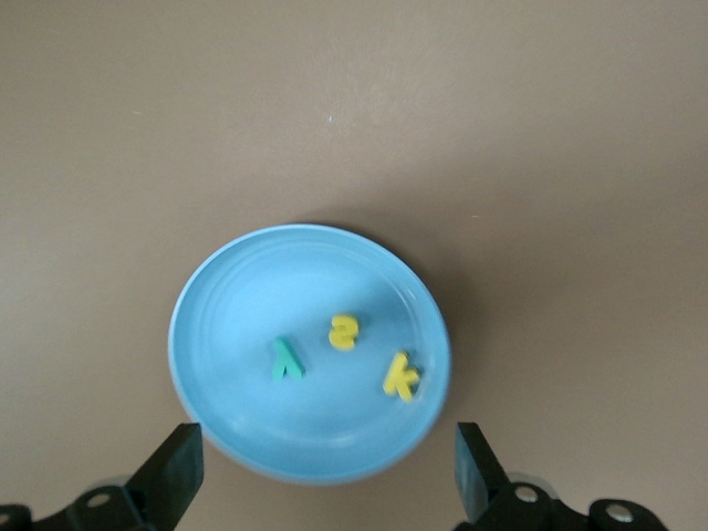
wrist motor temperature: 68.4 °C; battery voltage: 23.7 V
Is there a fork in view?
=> No, there is no fork in view.
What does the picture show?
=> A round blue plate holding a few small colourful letter- or number-shaped pieces sits on a plain brownish surface, with black gripper fingers at the bottom edge.
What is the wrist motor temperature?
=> The wrist motor temperature is 68.4 °C.
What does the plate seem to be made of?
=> Probably plastic.
How does the arm need to move the fingertips, in the gripper frame, to reach the blue plate located at column 221, row 321, in cm? Return JSON. Positive means right and down and forward.
=> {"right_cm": -9.0, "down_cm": -1.1, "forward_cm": 15.2}
